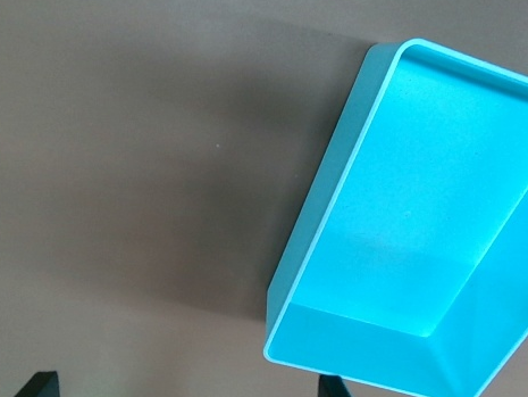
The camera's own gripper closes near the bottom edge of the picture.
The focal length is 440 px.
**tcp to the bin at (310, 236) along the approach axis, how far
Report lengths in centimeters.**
Roughly 23.9 centimeters.

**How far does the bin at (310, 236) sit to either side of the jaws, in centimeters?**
Right 9.3 centimeters.

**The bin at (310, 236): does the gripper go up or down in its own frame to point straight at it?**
Up.

